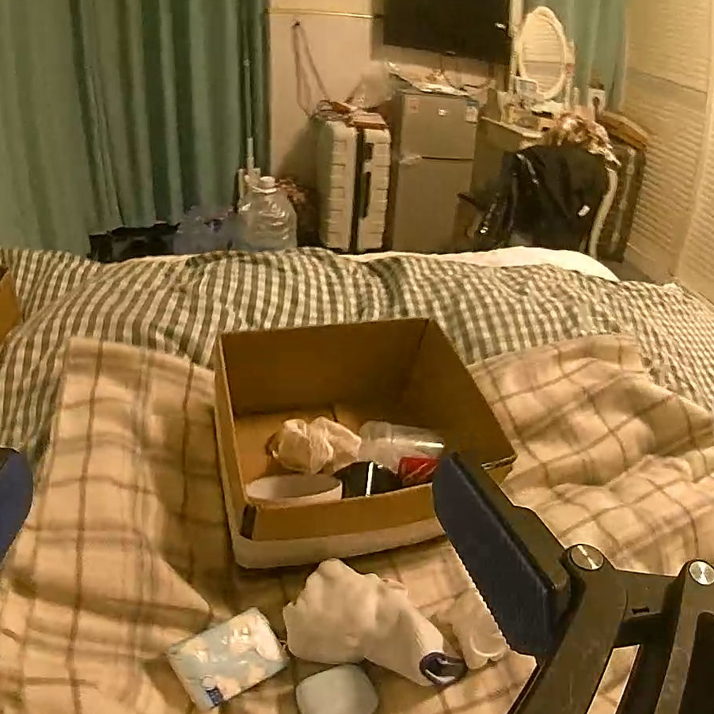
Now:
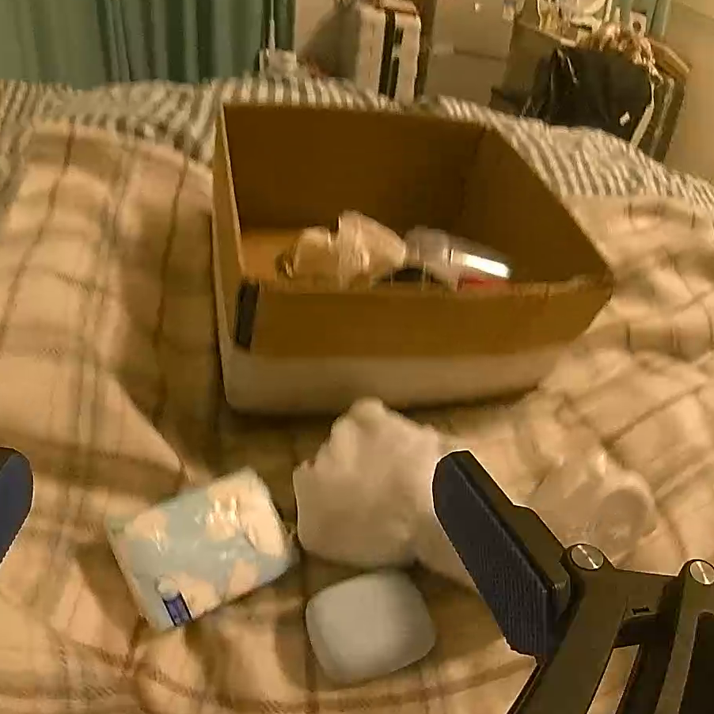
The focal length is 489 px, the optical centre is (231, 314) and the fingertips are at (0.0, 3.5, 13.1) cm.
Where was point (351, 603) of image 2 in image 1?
[324, 685]
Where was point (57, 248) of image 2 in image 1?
[105, 457]
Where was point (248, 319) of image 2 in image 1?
[250, 523]
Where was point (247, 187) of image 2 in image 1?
[240, 389]
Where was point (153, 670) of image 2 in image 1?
out of view
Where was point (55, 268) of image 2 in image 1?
[108, 476]
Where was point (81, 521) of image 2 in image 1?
[146, 646]
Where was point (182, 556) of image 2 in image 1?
[216, 664]
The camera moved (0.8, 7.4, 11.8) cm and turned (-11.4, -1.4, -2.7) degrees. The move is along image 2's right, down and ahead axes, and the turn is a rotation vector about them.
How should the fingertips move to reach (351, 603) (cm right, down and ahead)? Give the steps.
Same point in image 1: (324, 685)
Lens distortion: too large to triangulate
Depth: about 16.7 cm
Right of the camera: about 4.8 cm
Down from the camera: about 11.6 cm
Offset = (right, down, depth) - fingertips = (4.8, 11.6, 16.7) - (0.0, 3.5, 13.1) = (4.8, 8.1, 3.6) cm
Between the fingers? no
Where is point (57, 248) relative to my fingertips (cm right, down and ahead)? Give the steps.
Same point in image 1: (105, 457)
Lens distortion: too large to triangulate
Depth: about 27.8 cm
Right of the camera: about -10.4 cm
Down from the camera: about -4.0 cm
Offset = (right, down, depth) - fingertips = (-10.4, -4.0, 27.8) - (0.0, 3.5, 13.1) = (-10.4, -7.5, 14.7) cm
Between the fingers? no
